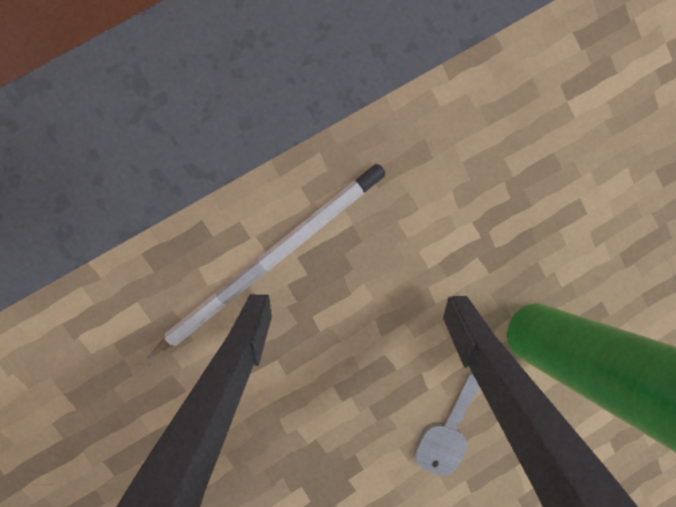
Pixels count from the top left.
Out of the cylinder at (605, 367) and the spot at (565, 62), the one further from the camera is the spot at (565, 62).
Between the pencil at (270, 258) and the spot at (155, 147), the distance is 3 inches.
From where the picture was taken, the spot at (660, 139) is about 6 inches away.
Measured in 3D, the distance from the key at (446, 435) to the spot at (565, 62) is 8 inches.
From the lens, the pencil at (270, 258) is about 5 inches away.
